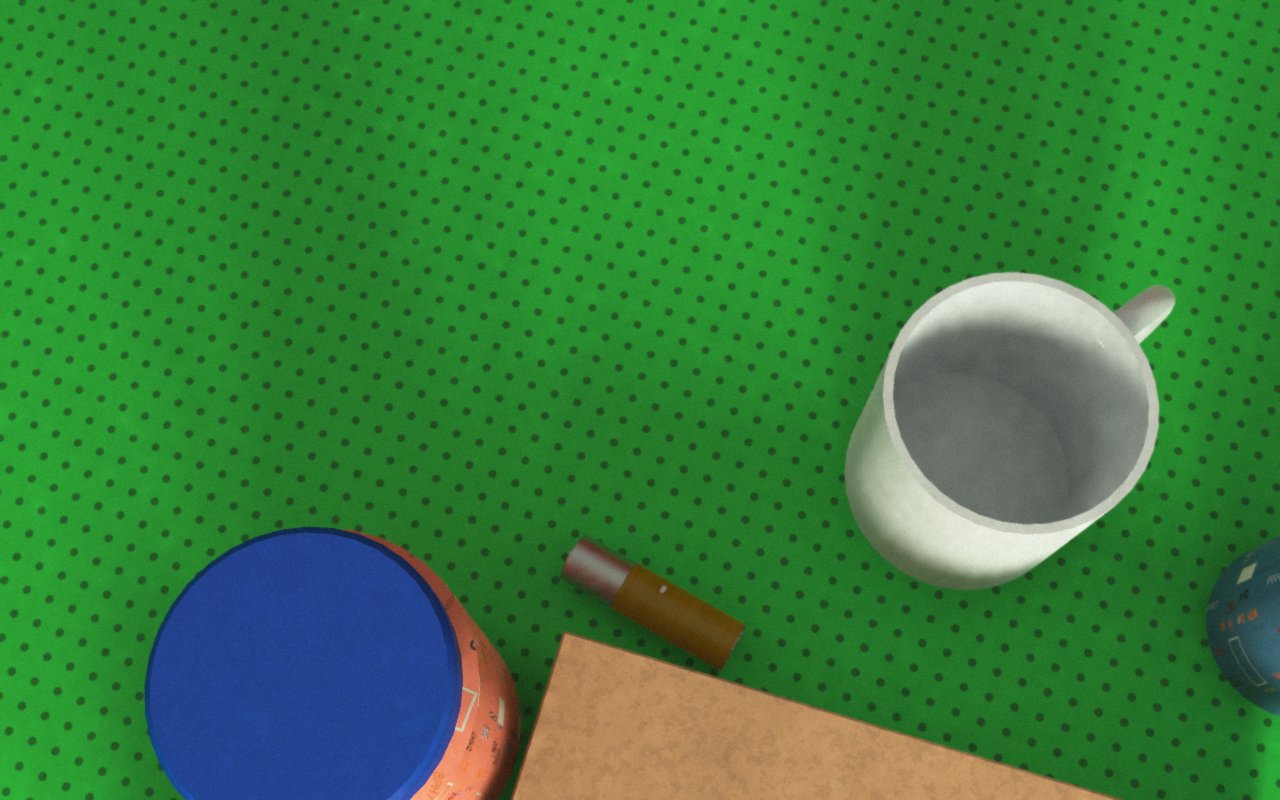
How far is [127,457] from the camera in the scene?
1.771ft

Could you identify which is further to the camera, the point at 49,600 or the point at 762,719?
the point at 49,600

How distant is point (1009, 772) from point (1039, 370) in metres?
0.146

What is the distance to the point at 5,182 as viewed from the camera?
57.3cm

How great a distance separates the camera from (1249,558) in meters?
0.494

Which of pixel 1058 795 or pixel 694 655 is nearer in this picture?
pixel 1058 795

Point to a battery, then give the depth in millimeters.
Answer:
[652,601], 504 millimeters

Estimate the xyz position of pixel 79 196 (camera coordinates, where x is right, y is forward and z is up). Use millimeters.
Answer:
(-218, 571, 79)

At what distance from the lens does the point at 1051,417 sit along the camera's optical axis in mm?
531

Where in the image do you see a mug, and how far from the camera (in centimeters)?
(1003, 427), 53.6 centimeters

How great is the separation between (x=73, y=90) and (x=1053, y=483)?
40.9 cm

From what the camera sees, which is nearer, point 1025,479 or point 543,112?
point 1025,479

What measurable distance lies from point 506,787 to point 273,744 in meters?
0.157

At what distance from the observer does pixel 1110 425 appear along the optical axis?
0.480 m

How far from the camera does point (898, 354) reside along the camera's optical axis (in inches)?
17.67

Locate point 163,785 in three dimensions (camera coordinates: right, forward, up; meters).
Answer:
(-0.164, 0.505, -0.133)

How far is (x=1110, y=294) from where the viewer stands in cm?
55.5

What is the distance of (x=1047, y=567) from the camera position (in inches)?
20.64

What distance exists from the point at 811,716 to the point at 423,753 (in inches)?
5.30
